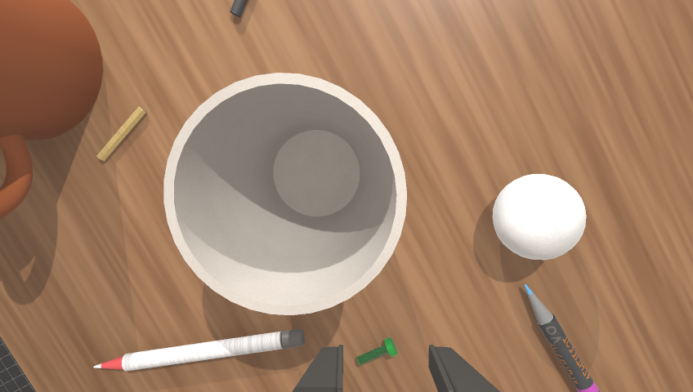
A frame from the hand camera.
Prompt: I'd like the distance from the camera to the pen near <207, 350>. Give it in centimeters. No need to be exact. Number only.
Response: 23

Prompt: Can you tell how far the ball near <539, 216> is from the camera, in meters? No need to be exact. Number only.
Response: 0.19

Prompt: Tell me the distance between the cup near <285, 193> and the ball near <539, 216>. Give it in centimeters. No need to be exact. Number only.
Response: 12

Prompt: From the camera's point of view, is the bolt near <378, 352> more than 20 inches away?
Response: no

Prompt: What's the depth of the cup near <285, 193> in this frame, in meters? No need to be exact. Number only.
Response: 0.22

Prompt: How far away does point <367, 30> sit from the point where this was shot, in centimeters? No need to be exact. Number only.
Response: 22

